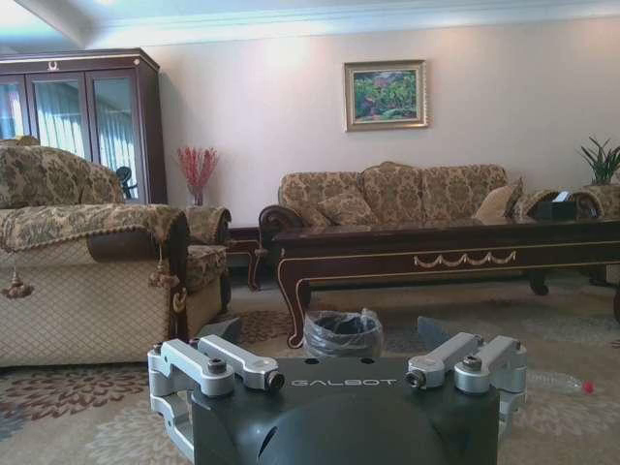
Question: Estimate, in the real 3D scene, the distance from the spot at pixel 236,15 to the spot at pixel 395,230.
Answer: 3.05 metres

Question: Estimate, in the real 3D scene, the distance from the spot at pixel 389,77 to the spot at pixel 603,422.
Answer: 3.30 metres

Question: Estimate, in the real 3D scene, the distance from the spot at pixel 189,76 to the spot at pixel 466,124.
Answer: 2.71 metres

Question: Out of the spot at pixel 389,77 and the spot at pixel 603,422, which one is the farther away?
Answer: the spot at pixel 389,77

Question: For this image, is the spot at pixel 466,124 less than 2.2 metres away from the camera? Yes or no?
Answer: no

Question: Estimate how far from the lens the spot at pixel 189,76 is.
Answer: 3.65 metres

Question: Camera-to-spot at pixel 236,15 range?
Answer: 3.59 metres

